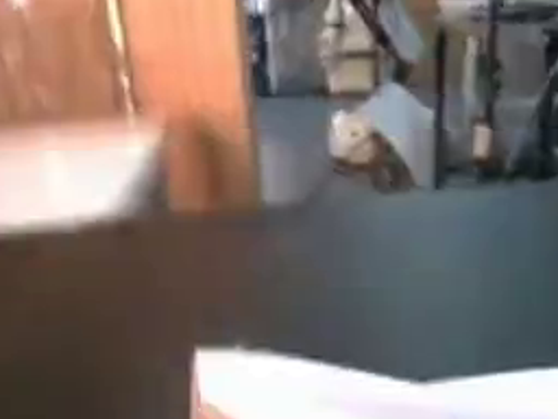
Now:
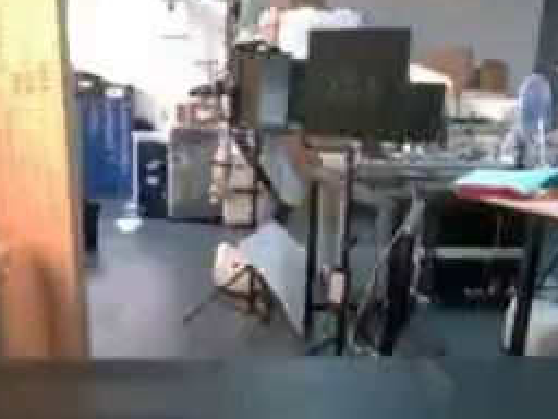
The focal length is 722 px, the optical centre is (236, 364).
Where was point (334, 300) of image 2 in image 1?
[479, 154]
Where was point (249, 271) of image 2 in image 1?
[372, 138]
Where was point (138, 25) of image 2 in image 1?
out of view
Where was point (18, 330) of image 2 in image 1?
[184, 201]
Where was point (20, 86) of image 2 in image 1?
out of view
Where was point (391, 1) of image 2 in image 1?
out of view
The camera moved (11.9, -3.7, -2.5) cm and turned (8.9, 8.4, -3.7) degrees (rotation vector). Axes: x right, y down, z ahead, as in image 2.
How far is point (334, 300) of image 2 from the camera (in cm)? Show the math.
Match in image 1: (479, 154)
Lens distortion: small
Without the rotation = (479, 154) rotated by (-8.9, -8.4, 3.7) degrees = (369, 288)
Parallax in x = 369 - 334 = 35 px
Pixels from centre = 369 - 236 = 133 px
Depth = (focal length * move right - pixels from centre * move ahead) / parallax = (722 * 11.9 - 133 * (-2.5)) / 35 = (8591.8 - (-332.5)) / 35 = 8924.3 / 35 = 255.0 cm
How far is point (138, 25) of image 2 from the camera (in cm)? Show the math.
Match in image 1: out of view, so can't triangulate
Estimated depth ~ 697.3 cm
